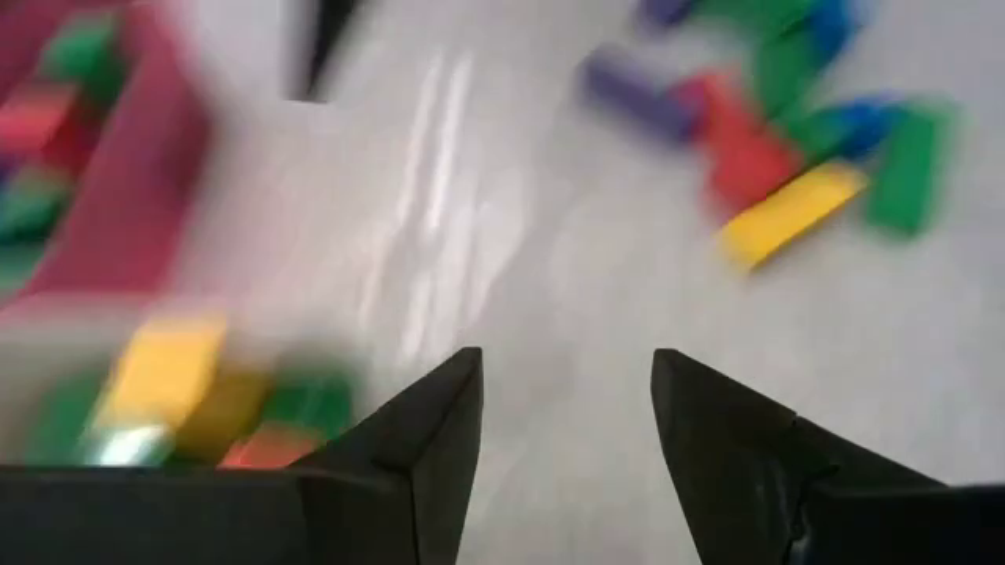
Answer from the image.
**If this photo were rotated a quarter turn anticlockwise, which part would the red block at (x=47, y=124) end up in, top or bottom?**
Bottom

**When pixel columns are numbered from the right, which object has the smaller column index, the red block at (x=47, y=124) or the long yellow block at (x=759, y=233)?**
The long yellow block

**Which direction, left or right, would a camera pan that heads toward the plain green bar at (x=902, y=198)?**
Right

**With y measured upward from the image's bottom edge, which of the long yellow block at (x=759, y=233) or the red block at (x=47, y=124) comes first when sorting by y ascending?**
The long yellow block

